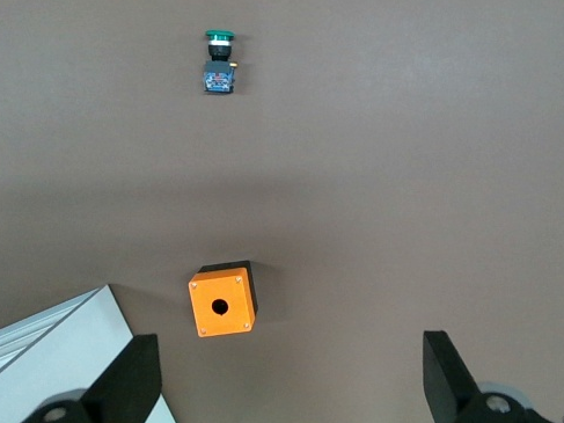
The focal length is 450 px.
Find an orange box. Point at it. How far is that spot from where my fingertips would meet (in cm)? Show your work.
Where the fingertips would meet: pixel (291, 340), depth ≈ 16.4 cm
Orange box: pixel (221, 290), depth ≈ 58.3 cm
Forward = object depth - fingertip depth = 58.3 - 16.4 = 41.9 cm
Right of the fingertips ≈ -11.9 cm
Down from the fingertips ≈ 8.8 cm
Total distance = √(forward² + right² + down²) = √(41.9² + (-11.9)² + 8.8²) = 44.4 cm
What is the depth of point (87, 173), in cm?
62.6
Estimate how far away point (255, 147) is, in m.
0.62
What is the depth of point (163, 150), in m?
0.62
